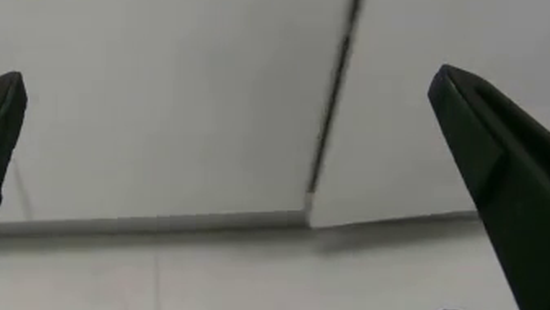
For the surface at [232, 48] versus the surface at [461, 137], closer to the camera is the surface at [461, 137].
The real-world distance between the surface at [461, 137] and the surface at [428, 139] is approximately 611 mm.
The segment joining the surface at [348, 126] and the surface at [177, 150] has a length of 215 mm.
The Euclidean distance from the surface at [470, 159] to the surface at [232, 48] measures 478 mm.
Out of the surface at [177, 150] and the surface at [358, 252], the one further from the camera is the surface at [358, 252].
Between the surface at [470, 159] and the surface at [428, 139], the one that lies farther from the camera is the surface at [428, 139].
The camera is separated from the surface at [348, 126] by 680 mm.
